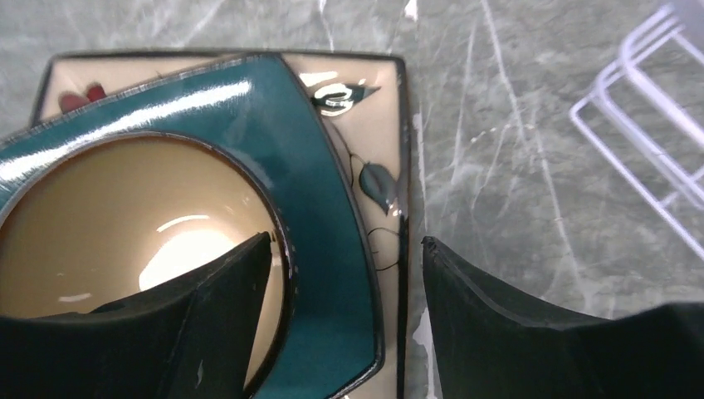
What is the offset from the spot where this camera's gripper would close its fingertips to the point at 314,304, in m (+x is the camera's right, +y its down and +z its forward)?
(-0.015, 0.031, 0.019)

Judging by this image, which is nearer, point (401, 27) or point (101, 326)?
point (101, 326)

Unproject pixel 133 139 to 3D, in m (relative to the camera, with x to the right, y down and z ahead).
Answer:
(-0.083, -0.022, 0.131)

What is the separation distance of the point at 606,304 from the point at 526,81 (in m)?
0.13

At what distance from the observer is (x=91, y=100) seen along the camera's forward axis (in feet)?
0.68

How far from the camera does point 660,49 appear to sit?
0.698 feet

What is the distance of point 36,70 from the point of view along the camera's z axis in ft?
0.76

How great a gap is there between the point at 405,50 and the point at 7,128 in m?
0.26

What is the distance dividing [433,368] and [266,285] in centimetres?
10.5

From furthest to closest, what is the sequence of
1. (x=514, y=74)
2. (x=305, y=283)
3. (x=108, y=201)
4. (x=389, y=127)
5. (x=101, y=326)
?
(x=514, y=74)
(x=389, y=127)
(x=305, y=283)
(x=108, y=201)
(x=101, y=326)

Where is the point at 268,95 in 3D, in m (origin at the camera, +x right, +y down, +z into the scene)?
(-0.046, -0.052, 0.183)

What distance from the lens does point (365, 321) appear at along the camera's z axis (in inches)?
6.47

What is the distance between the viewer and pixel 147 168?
142 mm

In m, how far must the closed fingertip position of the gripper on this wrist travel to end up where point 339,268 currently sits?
0.03

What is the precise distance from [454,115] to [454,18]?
0.06 metres

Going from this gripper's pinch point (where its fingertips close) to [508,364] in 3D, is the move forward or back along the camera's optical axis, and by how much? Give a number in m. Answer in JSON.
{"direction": "back", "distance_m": 0.087}

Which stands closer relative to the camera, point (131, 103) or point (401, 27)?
point (131, 103)

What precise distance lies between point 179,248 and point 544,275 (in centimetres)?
18.6

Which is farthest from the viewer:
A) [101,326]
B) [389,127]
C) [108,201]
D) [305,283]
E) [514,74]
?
[514,74]

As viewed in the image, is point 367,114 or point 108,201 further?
point 367,114

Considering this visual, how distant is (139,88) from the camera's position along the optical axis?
193 mm

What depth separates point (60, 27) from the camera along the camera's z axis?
0.778 feet

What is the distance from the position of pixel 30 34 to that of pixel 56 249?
190mm

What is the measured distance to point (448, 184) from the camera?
0.21 metres

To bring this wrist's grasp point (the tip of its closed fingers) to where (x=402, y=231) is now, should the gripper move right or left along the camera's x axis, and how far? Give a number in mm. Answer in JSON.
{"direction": "right", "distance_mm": 28}

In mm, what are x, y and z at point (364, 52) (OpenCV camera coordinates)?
(3, -83, 206)

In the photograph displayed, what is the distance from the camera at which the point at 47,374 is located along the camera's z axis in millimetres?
49
